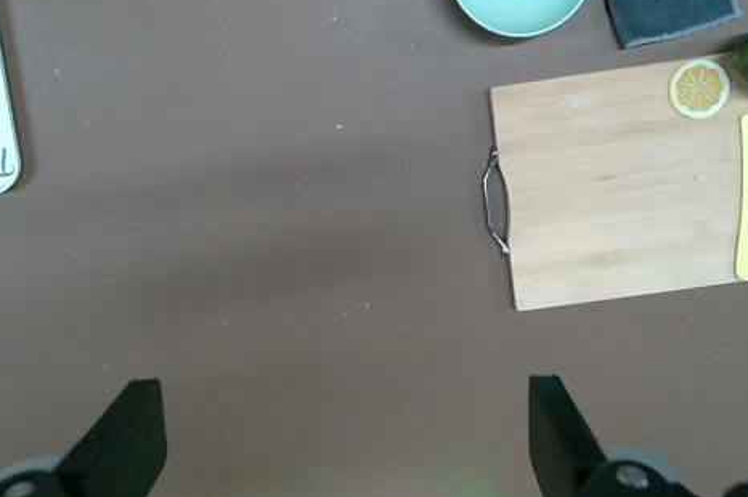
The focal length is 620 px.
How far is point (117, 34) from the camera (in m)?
0.622
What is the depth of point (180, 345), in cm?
68.0
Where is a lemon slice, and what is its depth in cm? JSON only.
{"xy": [700, 85], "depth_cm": 61.1}
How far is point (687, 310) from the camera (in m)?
0.662
